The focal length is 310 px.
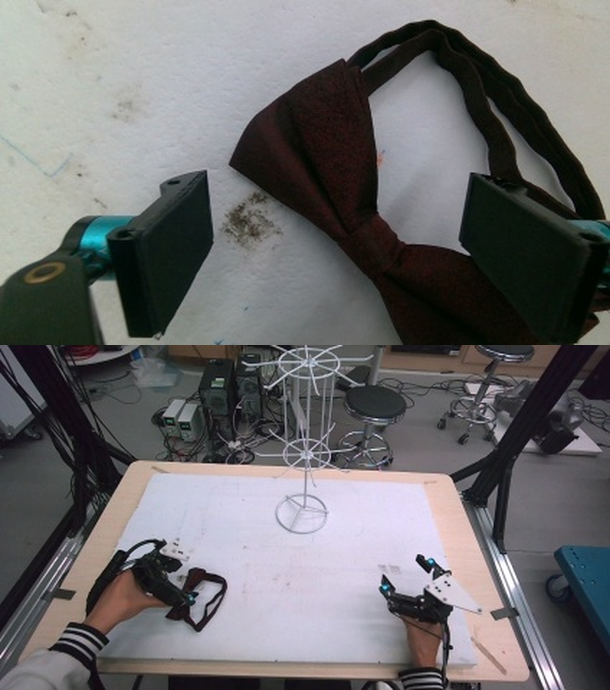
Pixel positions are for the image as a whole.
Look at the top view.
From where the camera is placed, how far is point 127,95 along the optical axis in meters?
0.136

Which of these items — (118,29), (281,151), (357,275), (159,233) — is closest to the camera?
(159,233)

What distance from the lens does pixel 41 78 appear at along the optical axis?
5.46 inches

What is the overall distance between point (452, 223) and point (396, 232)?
2.2 centimetres

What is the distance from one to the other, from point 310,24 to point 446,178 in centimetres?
8.7

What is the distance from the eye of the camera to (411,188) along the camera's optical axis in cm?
12.4

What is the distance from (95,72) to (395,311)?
15.4 centimetres

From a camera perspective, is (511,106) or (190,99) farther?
(190,99)

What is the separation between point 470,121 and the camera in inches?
4.97

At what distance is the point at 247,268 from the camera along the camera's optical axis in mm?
122

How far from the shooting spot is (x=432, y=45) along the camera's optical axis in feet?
0.373

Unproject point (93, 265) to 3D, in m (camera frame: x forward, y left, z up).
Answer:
(0.067, 0.046, -0.020)

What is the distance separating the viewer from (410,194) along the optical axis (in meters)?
0.124

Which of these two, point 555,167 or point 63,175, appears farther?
point 63,175

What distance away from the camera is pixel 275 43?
0.445 ft

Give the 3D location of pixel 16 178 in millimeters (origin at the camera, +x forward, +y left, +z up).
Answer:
(132, 123, -3)

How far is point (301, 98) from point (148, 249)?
0.056 metres
